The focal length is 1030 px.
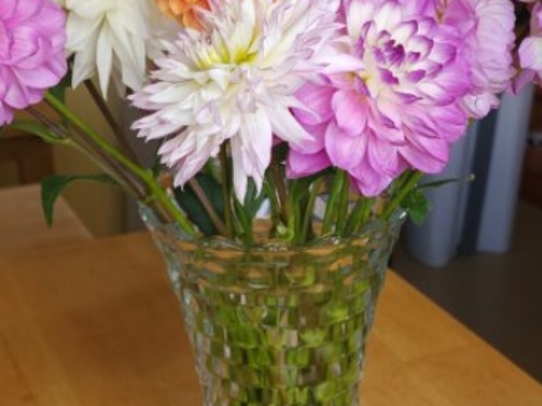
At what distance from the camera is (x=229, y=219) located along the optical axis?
60cm

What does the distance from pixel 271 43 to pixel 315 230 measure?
192 mm

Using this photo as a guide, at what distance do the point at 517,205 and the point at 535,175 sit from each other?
126 mm

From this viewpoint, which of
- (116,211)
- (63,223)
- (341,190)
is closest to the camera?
(341,190)

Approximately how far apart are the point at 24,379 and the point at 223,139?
0.56m

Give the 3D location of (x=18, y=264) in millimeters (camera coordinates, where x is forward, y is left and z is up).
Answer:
(1159, 286, -70)

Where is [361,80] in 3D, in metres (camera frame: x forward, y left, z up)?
(0.47, -0.04, 0.06)

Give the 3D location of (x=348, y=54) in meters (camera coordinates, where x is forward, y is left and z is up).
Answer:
(0.48, -0.04, 0.07)

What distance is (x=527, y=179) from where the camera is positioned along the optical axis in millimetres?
3039

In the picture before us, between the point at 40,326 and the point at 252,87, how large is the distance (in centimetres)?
64

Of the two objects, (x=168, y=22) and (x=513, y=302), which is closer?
(x=168, y=22)

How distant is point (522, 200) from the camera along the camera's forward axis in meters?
3.04

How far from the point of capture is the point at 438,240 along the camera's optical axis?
2.61 metres

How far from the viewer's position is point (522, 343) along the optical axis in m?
2.27

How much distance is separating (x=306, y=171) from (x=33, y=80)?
0.45 ft

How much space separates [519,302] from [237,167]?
2086mm

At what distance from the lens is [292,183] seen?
0.59 m

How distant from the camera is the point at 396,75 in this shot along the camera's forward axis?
0.47 m

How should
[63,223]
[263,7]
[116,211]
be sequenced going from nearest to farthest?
1. [263,7]
2. [63,223]
3. [116,211]

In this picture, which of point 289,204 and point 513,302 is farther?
point 513,302

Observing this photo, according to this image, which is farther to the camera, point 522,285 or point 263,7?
point 522,285

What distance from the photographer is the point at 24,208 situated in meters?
1.76

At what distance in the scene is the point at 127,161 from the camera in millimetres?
595
